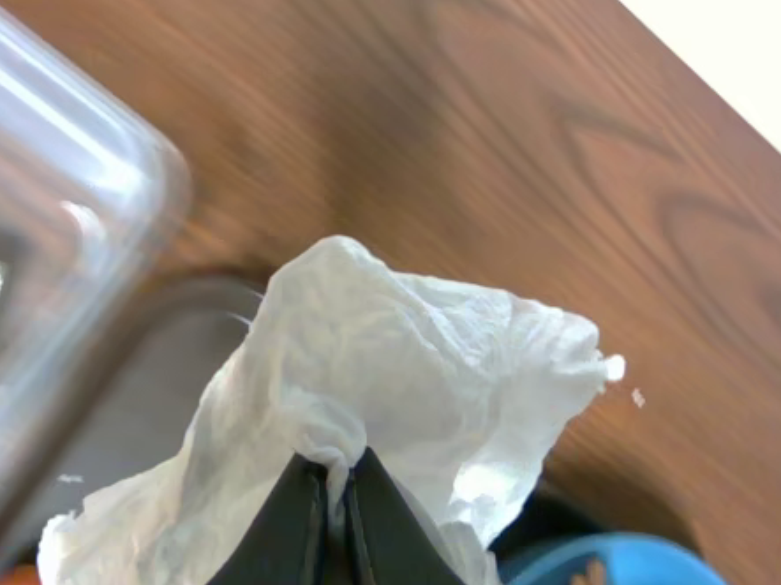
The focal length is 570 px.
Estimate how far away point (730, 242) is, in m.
0.38
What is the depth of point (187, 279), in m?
0.25
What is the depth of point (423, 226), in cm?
30.1
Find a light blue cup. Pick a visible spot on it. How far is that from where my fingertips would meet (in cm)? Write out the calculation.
Where the fingertips would meet: pixel (323, 475), depth ~ 9.5 cm
Light blue cup: pixel (647, 562), depth ~ 27.6 cm
Forward = object depth - fingertip depth = 27.6 - 9.5 = 18.1 cm
Right of the fingertips ~ 15.6 cm
Down from the fingertips ~ 10.8 cm
Total distance = sqrt(forward**2 + right**2 + down**2) = sqrt(18.1**2 + 15.6**2 + 10.8**2) = 26.2 cm
